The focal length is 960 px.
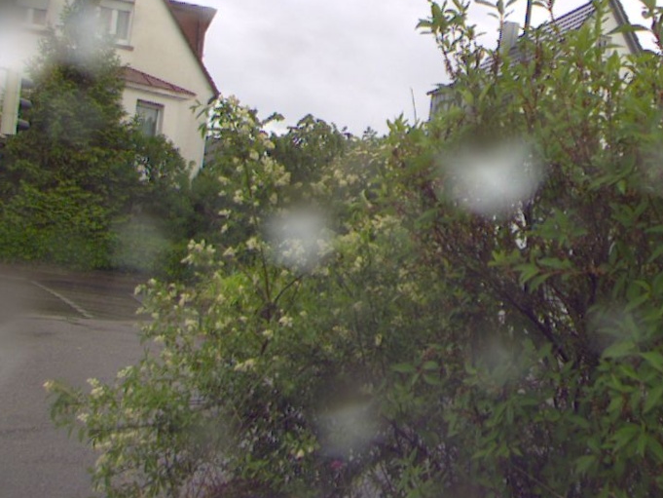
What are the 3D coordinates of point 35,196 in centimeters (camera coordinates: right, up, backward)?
(-738, 127, -2456)

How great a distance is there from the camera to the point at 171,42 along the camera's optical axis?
93.3 feet

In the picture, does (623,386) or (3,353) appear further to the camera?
(3,353)

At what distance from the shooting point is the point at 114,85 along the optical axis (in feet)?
83.7

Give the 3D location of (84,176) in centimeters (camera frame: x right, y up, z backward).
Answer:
(-629, 176, -2500)

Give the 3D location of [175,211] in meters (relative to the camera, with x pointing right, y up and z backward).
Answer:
(-4.08, 0.93, -25.59)

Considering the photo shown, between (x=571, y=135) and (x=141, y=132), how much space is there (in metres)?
24.7

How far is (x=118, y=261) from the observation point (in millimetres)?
25042

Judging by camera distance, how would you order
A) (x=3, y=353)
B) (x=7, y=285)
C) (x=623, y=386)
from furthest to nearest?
(x=7, y=285) > (x=3, y=353) > (x=623, y=386)

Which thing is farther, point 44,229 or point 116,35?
point 116,35

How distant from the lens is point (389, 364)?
320 centimetres

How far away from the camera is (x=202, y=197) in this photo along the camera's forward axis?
26.5m

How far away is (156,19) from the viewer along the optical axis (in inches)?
1114

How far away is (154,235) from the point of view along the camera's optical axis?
25.8 m

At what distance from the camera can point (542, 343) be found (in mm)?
2582

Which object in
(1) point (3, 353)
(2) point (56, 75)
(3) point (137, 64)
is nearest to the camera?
(1) point (3, 353)

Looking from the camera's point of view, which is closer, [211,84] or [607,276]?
[607,276]

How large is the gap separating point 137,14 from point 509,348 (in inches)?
1065

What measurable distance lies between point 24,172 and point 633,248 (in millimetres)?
24237

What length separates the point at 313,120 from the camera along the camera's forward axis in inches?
1592

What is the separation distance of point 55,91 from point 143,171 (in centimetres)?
390

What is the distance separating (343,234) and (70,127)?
2311 cm

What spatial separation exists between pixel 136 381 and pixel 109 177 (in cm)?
1781
